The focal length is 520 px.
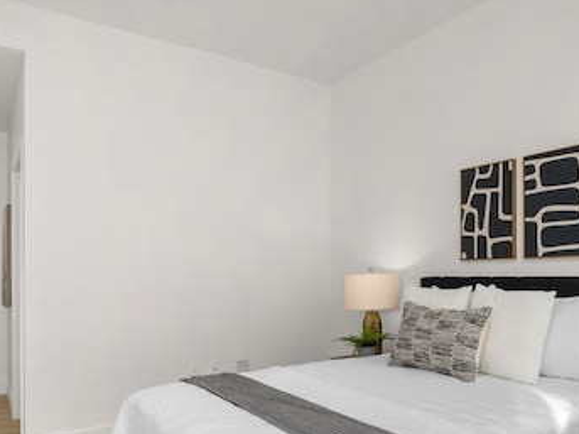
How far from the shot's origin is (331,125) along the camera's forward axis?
497cm

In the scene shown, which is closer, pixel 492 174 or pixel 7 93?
pixel 492 174

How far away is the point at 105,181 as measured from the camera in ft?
12.8

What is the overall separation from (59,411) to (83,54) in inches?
96.1

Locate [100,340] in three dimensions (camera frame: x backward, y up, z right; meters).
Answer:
(-3.77, -0.88, -1.32)

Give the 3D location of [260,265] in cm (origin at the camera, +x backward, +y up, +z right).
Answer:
(-448, -43, -23)

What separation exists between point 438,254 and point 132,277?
2231 millimetres

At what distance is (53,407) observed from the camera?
357cm

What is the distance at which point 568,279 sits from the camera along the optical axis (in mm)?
2691

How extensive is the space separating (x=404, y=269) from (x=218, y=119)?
192cm

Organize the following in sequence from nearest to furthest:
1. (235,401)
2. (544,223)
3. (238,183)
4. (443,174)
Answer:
1. (235,401)
2. (544,223)
3. (443,174)
4. (238,183)

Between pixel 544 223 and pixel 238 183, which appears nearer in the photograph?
pixel 544 223

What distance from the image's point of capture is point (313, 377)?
2.52 meters

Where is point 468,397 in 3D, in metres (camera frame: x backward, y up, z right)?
(-2.06, -0.76, 0.75)

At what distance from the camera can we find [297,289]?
4649 mm

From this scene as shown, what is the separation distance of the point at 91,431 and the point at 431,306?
2.53 meters

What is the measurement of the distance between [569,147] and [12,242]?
4.49 m

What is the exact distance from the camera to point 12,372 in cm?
462

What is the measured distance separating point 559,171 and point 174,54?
2.92 metres

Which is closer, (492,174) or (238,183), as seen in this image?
(492,174)

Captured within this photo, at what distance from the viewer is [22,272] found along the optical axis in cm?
359

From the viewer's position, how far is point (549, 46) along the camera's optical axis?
3.00 meters

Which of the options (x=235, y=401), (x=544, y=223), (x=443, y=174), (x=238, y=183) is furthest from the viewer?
(x=238, y=183)
